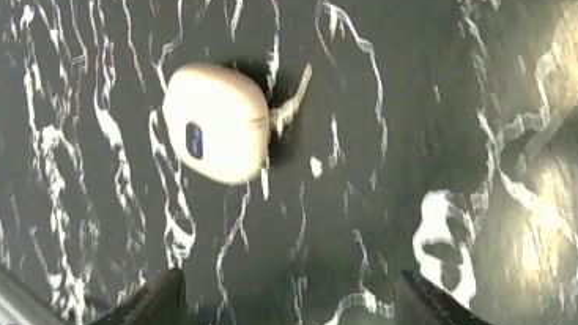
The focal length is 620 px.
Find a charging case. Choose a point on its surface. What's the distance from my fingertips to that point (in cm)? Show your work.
Where the fingertips would meet: at (285, 281), depth ~ 14.9 cm
Charging case: at (214, 108), depth ~ 24.7 cm
Ahead = object depth - fingertip depth = 24.7 - 14.9 = 9.8 cm
Right of the fingertips ~ -2.9 cm
Down from the fingertips ~ -5.6 cm
Distance = sqrt(ahead**2 + right**2 + down**2) = sqrt(9.8**2 + (-2.9)**2 + (-5.6)**2) = 11.7 cm
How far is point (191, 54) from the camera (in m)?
0.284
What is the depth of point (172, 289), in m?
0.132
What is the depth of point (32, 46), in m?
0.394
